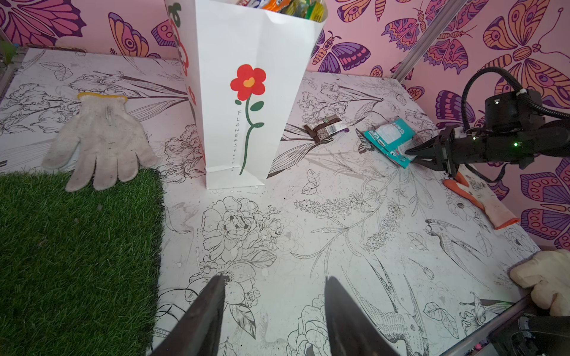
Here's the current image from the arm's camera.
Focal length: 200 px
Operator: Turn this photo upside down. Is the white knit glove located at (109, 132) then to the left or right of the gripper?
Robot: Right
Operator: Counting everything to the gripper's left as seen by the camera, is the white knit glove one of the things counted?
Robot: Yes
